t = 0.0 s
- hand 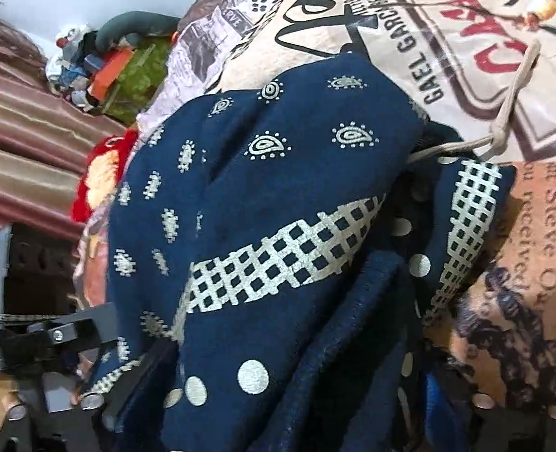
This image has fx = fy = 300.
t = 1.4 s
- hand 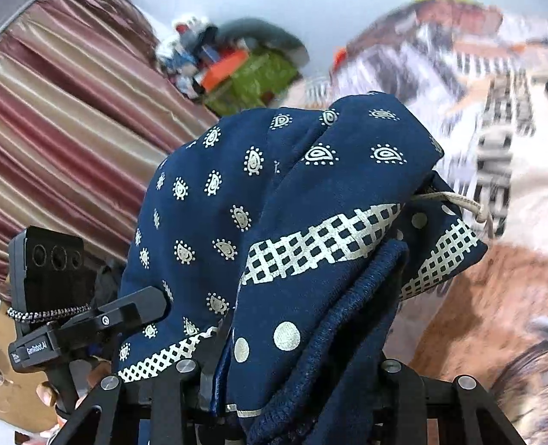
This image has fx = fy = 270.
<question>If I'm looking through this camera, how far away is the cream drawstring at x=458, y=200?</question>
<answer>Around 9.6 centimetres.</answer>
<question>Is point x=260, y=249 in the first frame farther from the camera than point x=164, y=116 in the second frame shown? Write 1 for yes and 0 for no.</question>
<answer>0</answer>
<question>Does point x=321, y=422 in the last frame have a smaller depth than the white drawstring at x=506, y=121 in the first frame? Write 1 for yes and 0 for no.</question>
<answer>1</answer>
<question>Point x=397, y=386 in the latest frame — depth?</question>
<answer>Around 6.2 centimetres.</answer>
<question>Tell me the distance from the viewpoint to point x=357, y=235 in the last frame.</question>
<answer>Around 7.2 centimetres.</answer>
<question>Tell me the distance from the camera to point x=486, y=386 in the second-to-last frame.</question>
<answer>Around 7.6 centimetres.</answer>
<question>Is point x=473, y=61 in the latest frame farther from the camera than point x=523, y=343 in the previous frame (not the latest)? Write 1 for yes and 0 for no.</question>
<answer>1</answer>
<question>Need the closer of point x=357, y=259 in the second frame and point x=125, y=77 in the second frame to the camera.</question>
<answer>Point x=357, y=259 in the second frame.</answer>
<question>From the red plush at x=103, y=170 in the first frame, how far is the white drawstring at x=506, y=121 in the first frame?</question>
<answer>Around 73.3 centimetres.</answer>
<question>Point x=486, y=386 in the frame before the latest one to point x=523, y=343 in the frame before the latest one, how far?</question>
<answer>Around 2.0 centimetres.</answer>
